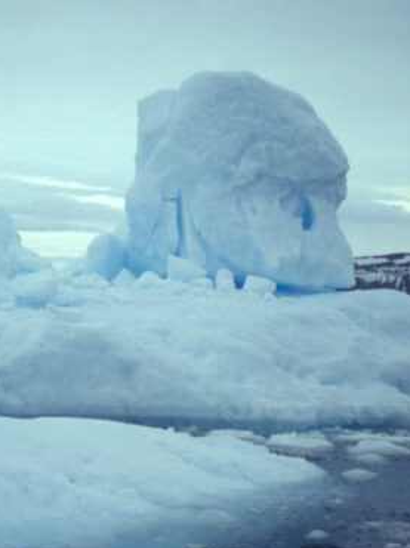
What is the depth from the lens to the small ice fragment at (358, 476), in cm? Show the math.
Edges: (341, 475), (376, 475)
True size across the line of sight ~ 36.7 cm
Size in pixels = 376 - 341 = 35 px
Focal length ~ 760 px
Distance = focal length * true size / size in pixels = 760 * 36.7 / 35 = 796.9 cm
